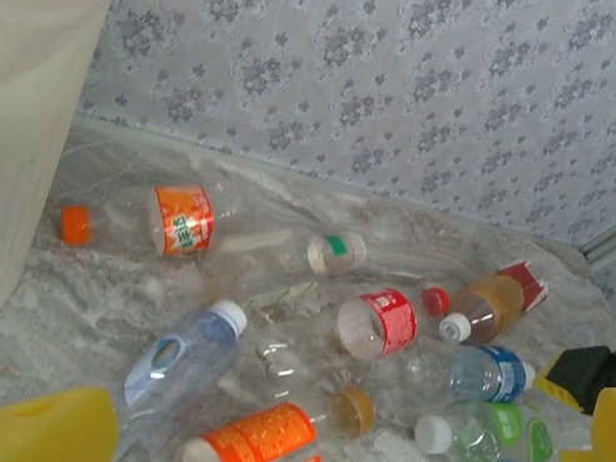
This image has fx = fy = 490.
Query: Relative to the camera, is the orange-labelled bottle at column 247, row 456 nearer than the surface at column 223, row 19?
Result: Yep
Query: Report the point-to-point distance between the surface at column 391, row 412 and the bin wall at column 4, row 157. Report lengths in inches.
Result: 15.3
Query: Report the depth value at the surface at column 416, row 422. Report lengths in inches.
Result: 18.5
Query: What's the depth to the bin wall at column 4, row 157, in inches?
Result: 7.8
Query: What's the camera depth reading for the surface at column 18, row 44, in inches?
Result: 5.7
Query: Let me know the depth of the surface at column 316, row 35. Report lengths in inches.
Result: 18.3
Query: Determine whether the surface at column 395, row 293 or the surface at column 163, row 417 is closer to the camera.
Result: surface at column 163, row 417
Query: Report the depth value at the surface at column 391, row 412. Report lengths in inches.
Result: 18.2
